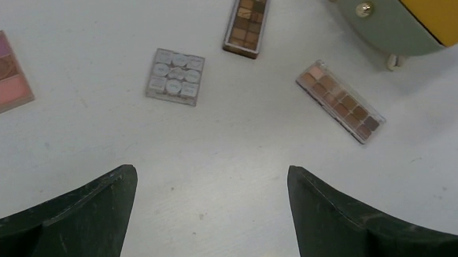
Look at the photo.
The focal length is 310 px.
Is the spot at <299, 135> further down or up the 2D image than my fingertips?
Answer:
Up.
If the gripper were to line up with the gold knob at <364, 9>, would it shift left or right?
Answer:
Right.
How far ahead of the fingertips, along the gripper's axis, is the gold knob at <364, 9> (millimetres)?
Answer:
Approximately 333 millimetres.
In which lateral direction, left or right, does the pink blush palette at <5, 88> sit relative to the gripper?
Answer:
Left.
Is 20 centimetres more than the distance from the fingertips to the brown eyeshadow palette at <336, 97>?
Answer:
No.
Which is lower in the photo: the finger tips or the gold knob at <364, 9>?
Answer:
The finger tips.
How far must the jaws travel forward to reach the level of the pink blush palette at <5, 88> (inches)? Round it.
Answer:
Approximately 7 inches.
